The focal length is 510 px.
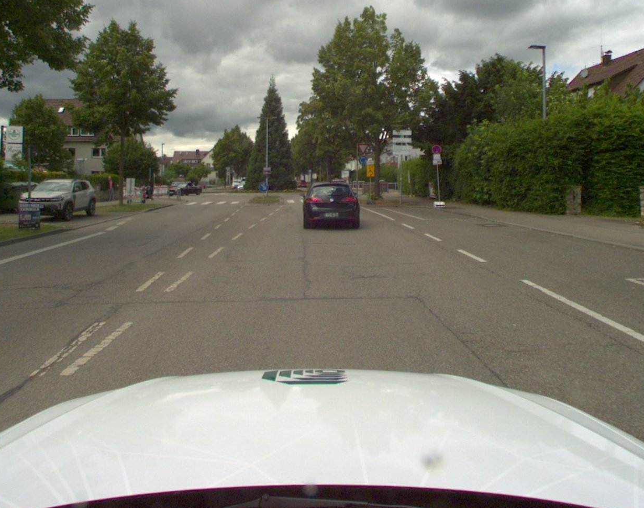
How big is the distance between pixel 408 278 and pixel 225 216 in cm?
1496

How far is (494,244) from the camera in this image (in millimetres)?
11664

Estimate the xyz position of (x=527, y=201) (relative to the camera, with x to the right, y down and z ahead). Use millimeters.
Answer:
(7800, -2056, 19666)

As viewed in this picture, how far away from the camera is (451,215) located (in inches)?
798

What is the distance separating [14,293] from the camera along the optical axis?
702 cm

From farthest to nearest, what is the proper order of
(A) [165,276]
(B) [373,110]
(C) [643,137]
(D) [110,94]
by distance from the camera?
1. (B) [373,110]
2. (D) [110,94]
3. (C) [643,137]
4. (A) [165,276]

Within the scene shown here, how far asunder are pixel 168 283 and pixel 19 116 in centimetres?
5752

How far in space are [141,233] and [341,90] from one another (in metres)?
14.6

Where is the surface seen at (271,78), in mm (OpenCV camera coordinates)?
(-5494, -19007, 53367)

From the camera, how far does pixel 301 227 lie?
16.1 meters

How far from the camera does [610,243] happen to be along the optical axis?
1140cm

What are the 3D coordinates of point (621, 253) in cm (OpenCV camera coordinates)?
(573, -6, 1016)

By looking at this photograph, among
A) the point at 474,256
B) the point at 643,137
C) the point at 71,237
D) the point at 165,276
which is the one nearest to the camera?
the point at 165,276

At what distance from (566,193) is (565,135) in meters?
1.96

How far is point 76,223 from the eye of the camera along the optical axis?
743 inches

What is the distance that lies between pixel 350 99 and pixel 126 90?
39.5ft

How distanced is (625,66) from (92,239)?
40.4 m

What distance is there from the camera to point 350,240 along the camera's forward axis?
41.8 ft

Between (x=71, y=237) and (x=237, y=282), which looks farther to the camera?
(x=71, y=237)

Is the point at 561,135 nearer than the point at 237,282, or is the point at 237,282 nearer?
the point at 237,282

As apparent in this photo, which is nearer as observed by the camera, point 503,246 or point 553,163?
point 503,246

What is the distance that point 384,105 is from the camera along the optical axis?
27.9 meters

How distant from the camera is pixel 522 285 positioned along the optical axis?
7325mm
